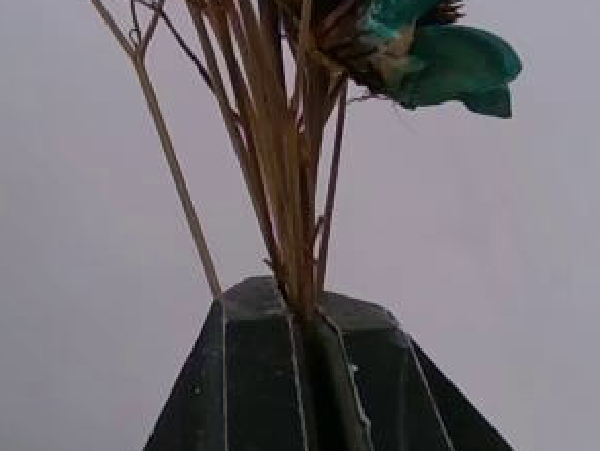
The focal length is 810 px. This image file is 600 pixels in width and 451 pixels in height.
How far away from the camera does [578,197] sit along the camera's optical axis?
575 mm

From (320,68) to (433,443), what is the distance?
48mm

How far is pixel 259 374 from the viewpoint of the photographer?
0.070 metres

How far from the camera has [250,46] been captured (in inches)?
3.79

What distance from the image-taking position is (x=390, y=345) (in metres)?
0.076

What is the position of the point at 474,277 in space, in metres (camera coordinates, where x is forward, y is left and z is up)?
(0.620, -0.129, -0.039)

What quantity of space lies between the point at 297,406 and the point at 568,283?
1.822 ft

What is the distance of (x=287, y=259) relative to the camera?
0.091m

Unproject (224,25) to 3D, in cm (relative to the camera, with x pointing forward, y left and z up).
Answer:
(9.8, 0.9, 2.4)

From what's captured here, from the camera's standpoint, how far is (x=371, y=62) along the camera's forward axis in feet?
0.320

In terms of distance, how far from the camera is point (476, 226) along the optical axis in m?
0.612

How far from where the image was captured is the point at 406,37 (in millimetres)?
97

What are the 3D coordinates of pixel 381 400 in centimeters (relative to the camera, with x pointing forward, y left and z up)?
(6.9, -0.7, -1.5)

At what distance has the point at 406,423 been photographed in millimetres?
68
